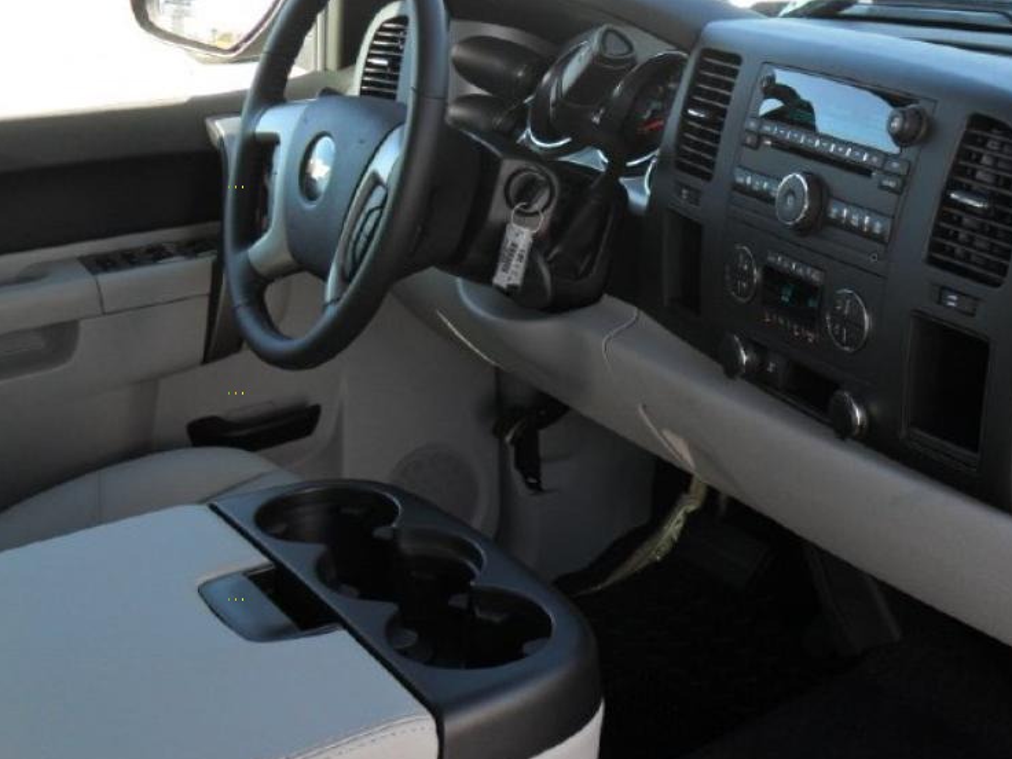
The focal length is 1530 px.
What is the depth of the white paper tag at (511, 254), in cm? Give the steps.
Endpoints: (522, 222), (506, 291)
True size ≈ 9.0 cm
Size in pixels = sqrt((522 - 506)^2 + (291 - 222)^2) = 71 px
Depth = focal length * true size / size in pixels = 1530 * 9.0 / 71 = 193.9 cm
